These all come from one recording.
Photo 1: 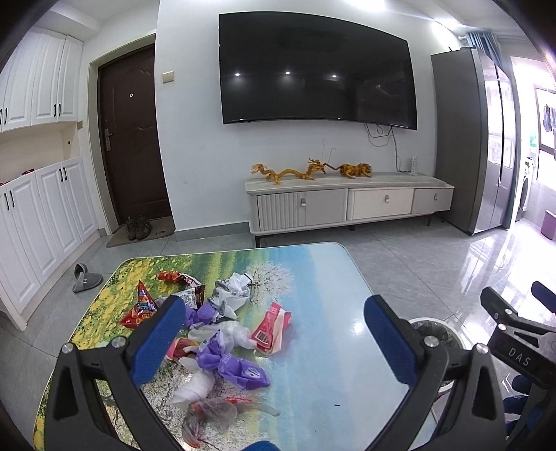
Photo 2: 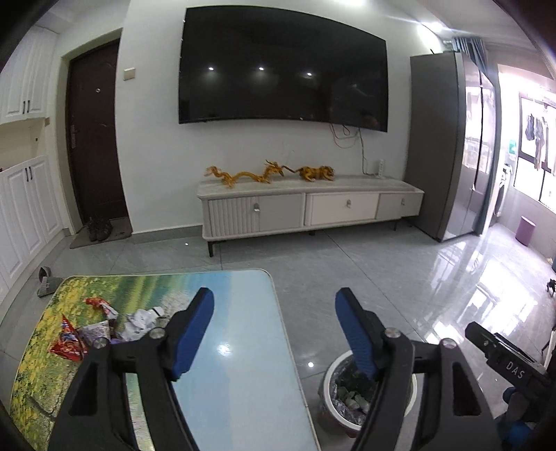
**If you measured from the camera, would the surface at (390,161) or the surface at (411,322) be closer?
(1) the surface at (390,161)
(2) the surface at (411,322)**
(2) the surface at (411,322)

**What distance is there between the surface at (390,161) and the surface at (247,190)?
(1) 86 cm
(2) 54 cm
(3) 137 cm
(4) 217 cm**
(3) 137 cm

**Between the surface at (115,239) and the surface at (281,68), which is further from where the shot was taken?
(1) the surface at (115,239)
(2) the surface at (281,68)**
(1) the surface at (115,239)

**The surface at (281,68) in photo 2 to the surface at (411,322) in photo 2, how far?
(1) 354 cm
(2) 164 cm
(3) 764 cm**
(2) 164 cm

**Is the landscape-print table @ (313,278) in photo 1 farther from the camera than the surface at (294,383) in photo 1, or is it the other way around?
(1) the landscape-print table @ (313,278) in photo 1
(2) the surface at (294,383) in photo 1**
(1) the landscape-print table @ (313,278) in photo 1

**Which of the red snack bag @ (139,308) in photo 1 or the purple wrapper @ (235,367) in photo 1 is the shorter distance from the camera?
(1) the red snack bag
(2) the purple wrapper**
(2) the purple wrapper

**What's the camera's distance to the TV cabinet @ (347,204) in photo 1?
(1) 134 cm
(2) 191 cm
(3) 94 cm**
(1) 134 cm

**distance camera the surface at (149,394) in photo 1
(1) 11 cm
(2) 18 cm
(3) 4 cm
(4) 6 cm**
(2) 18 cm

